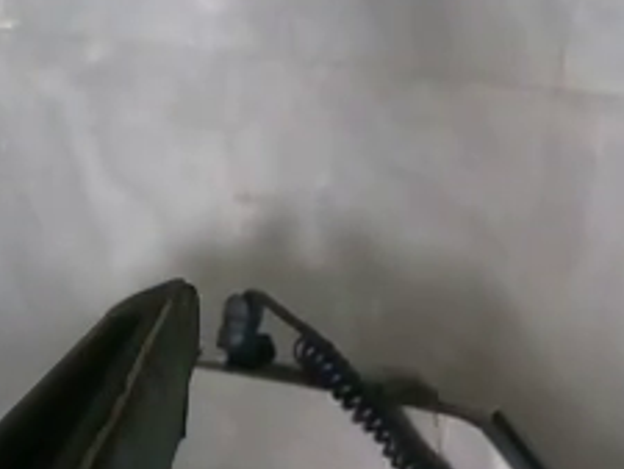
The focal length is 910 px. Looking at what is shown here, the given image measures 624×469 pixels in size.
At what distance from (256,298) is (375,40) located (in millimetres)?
268

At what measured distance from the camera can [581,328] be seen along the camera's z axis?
764 millimetres

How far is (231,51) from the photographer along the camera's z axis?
3.052 feet

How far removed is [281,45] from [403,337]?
30.9cm

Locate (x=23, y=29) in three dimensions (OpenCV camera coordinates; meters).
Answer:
(-0.285, -0.205, 1.012)

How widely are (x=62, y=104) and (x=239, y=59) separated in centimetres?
19.2

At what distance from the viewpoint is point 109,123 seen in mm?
962

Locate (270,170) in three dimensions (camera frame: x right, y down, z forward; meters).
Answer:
(-0.036, -0.059, 0.895)

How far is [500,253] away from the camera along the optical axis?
31.58 inches

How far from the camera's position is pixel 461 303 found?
2.644 ft

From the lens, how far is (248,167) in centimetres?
90.3

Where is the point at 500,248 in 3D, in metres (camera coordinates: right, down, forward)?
(0.170, 0.013, 0.803)

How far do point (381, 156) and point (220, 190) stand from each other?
0.162m

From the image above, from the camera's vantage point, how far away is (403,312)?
0.824m

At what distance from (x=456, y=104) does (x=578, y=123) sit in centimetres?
11.5

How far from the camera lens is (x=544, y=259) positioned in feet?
2.581

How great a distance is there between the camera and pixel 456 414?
76.7 centimetres

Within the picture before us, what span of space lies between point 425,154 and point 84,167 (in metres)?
0.348
